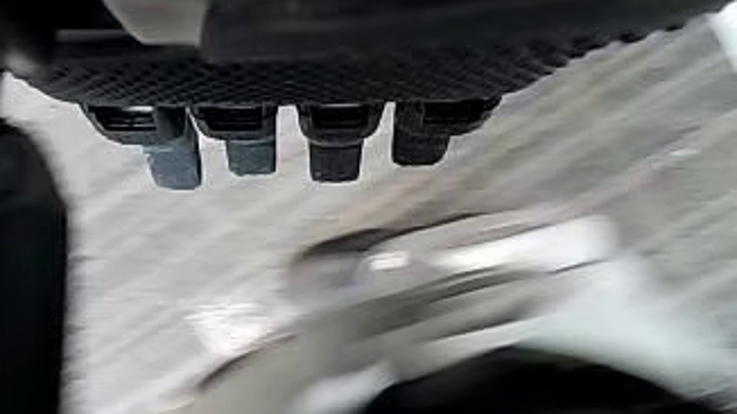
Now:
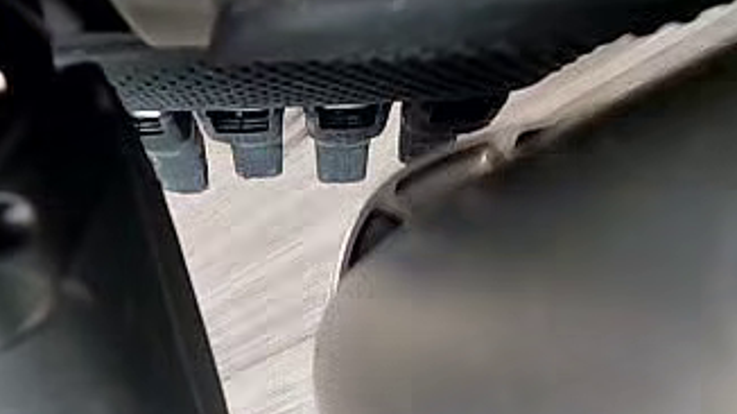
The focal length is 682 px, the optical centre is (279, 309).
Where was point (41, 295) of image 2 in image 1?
moved
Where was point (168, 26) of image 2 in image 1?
on the gripper
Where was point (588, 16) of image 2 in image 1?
on the gripper
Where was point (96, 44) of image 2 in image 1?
on the gripper
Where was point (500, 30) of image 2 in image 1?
on the gripper
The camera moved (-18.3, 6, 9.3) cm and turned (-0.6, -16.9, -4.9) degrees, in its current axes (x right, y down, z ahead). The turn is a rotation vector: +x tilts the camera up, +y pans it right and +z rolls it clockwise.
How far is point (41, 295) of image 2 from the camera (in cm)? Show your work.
Match in image 1: it moved, so can't triangulate
Depth by eye ≈ 5.1 cm
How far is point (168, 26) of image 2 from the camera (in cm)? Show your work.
Match in image 1: it moves with the camera, so can't triangulate
Depth by eye ≈ 6.3 cm
